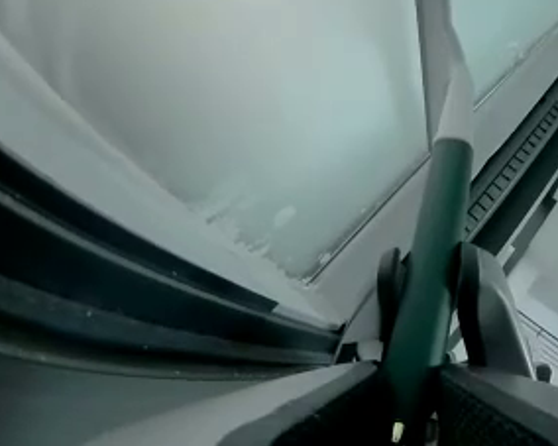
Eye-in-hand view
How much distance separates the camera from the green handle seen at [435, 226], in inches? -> 4.1
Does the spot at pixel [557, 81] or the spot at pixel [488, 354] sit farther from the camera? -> spot at pixel [557, 81]
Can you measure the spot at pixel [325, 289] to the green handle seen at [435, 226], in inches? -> 6.9
